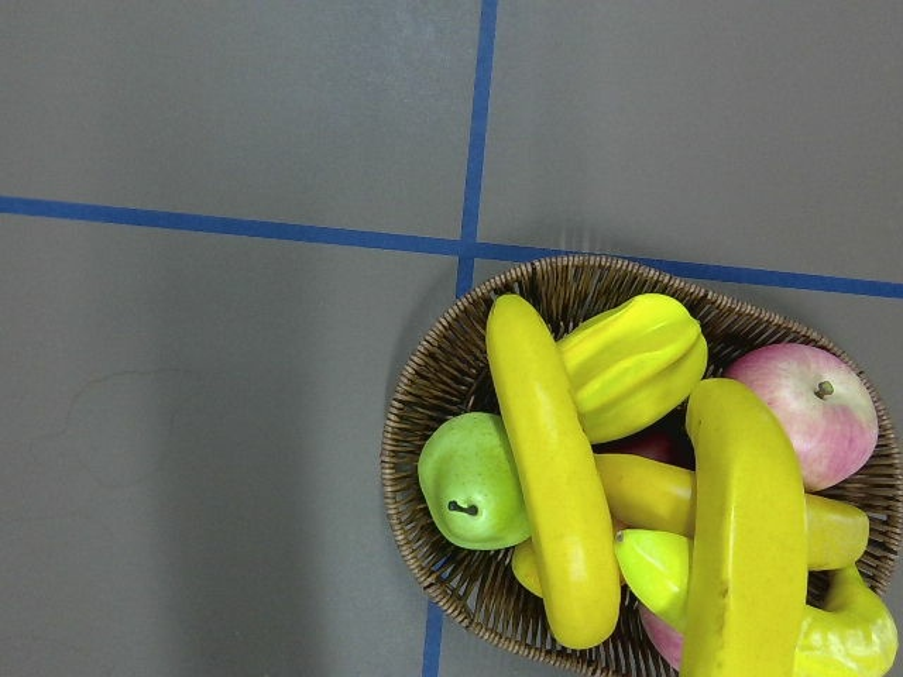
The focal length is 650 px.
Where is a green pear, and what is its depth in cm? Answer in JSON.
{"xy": [474, 480], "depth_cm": 31.3}
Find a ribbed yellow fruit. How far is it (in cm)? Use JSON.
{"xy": [634, 361], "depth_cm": 33.3}
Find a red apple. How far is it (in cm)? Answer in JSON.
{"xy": [820, 416], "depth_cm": 33.2}
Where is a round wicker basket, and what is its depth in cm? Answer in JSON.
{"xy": [425, 411], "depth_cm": 37.9}
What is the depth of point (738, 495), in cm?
27.0
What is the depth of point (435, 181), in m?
0.41
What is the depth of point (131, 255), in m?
0.39
